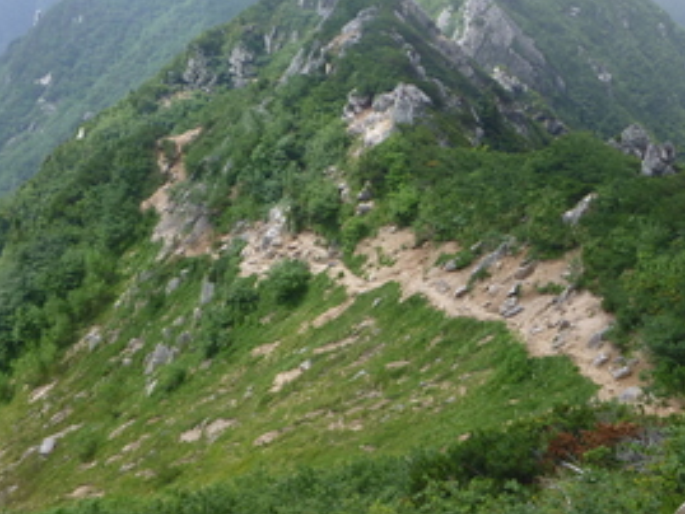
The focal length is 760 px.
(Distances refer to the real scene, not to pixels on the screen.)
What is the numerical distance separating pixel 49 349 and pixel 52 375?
5.78 feet

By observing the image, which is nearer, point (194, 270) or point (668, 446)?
point (668, 446)

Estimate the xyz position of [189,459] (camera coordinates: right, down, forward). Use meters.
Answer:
(-6.06, 8.38, 34.45)

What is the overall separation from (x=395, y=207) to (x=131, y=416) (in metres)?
17.6

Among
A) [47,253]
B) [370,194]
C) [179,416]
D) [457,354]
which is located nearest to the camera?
[457,354]

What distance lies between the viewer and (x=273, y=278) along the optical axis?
149ft

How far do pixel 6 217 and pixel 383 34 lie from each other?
39.7 metres

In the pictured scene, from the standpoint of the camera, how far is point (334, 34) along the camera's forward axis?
253 ft

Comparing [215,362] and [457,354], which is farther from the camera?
[215,362]

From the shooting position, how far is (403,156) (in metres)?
47.3

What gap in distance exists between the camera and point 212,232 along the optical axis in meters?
54.5

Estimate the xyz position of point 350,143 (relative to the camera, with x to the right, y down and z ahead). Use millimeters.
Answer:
(728, -7968, 53609)

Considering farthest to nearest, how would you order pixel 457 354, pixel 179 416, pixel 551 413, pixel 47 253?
1. pixel 47 253
2. pixel 179 416
3. pixel 457 354
4. pixel 551 413

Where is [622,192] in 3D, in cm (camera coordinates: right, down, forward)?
(1357, -312, 3494)

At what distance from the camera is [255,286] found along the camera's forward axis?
151 ft

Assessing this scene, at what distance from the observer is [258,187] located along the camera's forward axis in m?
55.2

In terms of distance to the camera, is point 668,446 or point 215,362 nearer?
point 668,446

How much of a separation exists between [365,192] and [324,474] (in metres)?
27.4

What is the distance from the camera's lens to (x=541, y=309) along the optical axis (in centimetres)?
3155

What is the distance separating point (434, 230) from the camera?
4126 centimetres

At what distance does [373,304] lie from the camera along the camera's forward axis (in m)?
38.5

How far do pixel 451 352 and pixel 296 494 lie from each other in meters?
12.7

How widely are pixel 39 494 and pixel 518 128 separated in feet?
176
